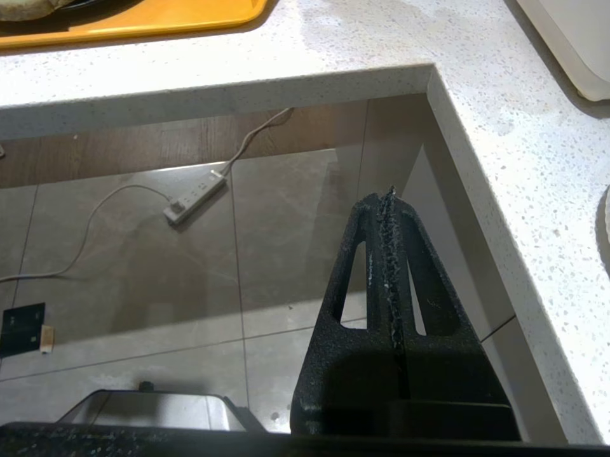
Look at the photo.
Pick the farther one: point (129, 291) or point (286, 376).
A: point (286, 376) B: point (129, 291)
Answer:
B
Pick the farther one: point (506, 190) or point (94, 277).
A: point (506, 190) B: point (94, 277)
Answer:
B
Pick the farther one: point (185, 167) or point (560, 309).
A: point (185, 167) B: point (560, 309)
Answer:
A
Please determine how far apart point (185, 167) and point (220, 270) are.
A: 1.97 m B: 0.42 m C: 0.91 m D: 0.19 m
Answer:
B
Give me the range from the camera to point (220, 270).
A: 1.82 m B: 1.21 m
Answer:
B
